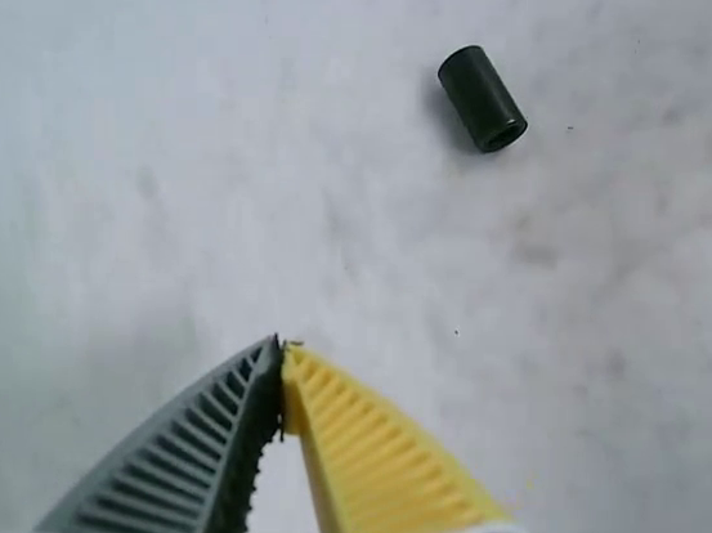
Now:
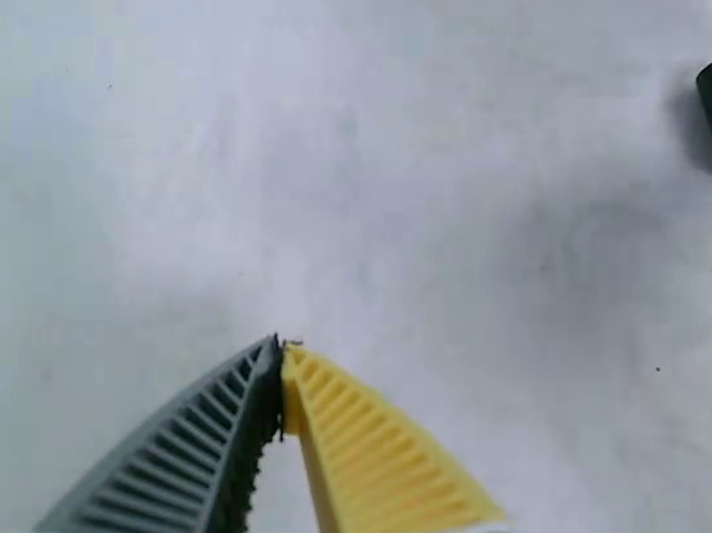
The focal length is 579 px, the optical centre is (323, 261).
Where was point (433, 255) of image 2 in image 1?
[253, 288]
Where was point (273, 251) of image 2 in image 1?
[104, 321]
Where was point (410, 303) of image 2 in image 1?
[240, 337]
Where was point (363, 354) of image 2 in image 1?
hidden
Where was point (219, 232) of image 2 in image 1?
[49, 316]
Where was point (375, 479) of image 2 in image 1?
moved
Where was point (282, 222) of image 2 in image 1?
[108, 291]
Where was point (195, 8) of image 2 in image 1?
out of view
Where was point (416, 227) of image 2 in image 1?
[233, 266]
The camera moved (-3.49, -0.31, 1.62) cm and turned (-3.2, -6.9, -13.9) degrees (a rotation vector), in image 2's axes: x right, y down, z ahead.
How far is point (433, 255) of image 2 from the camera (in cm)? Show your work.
In image 1: (253, 288)
Lens distortion: small
Without the rotation = (253, 288) rotated by (3.2, 6.9, 13.9) degrees = (322, 247)
Shift in x = 322 - 433 = -111 px
Pixels from centre = 322 - 323 = -1 px
Depth = (focal length × move right - pixels from centre × move ahead) / shift = (579 × (-3.49) - (-1) × 1.62) / (-111) = (-2020.71 - (-1.62)) / (-111) = -2019.09 / (-111) = 18.2 cm
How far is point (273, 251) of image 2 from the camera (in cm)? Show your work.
In image 1: (104, 321)
Lens distortion: small
Without the rotation = (104, 321) rotated by (3.2, 6.9, 13.9) degrees = (177, 243)
Shift in x = 177 - 273 = -96 px
Pixels from centre = 177 - 323 = -146 px
Depth = (focal length × move right - pixels from centre × move ahead) / shift = (579 × (-3.49) - (-146) × 1.62) / (-96) = (-2020.71 - (-236.52)) / (-96) = -1784.19 / (-96) = 18.6 cm
